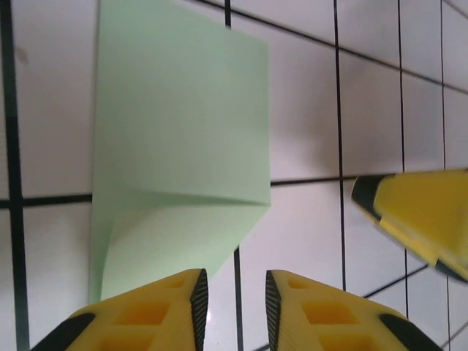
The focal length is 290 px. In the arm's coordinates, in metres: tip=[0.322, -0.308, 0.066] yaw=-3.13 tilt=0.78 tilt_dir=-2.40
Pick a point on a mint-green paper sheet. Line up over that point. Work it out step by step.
Mint-green paper sheet: pixel (180, 191)
Where the gripper would land: (165, 250)
Gap right in the picture ≈ 0.008 m
Gap up in the picture ≈ 0.028 m
Picture right, in the arm's axes = (cos(yaw), sin(yaw)) = (cos(-3.13), sin(-3.13)) = (-1.000, -0.012)
Picture up, in the arm's axes = (-sin(yaw), cos(yaw)) = (0.012, -1.000)
Move = gap right * picture right + gap up * picture up = 0.008 * (-1.000, -0.012) + 0.028 * (0.012, -1.000) = (-0.008, -0.028) m
Goal = tip + move = (0.322, -0.308) + (-0.008, -0.028) = (0.314, -0.336) m
Distance to move = sqrt((-0.008)^2 + (-0.028)^2) = 0.029 m
Lined up before the move (within 0.02 m)? 0.029 >= 0.02, so no
